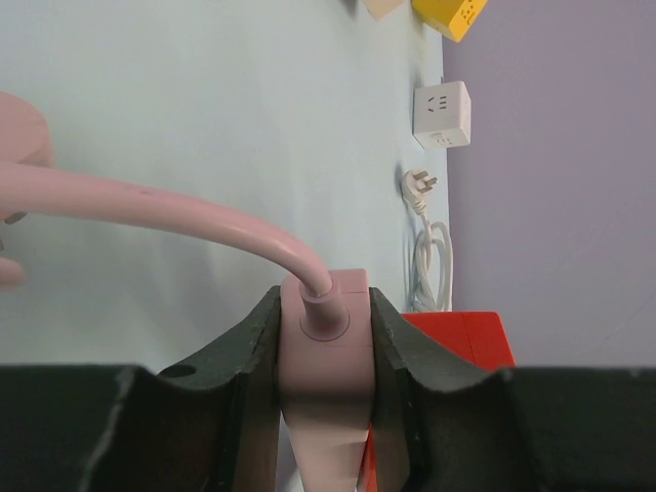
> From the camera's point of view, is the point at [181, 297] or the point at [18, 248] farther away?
point at [181, 297]
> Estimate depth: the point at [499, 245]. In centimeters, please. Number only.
67.9
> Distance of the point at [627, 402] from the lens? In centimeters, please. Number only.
3.3
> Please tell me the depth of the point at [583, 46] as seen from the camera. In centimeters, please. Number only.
57.7
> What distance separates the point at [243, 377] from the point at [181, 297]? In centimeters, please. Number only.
11.5
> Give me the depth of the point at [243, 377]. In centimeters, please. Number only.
7.4
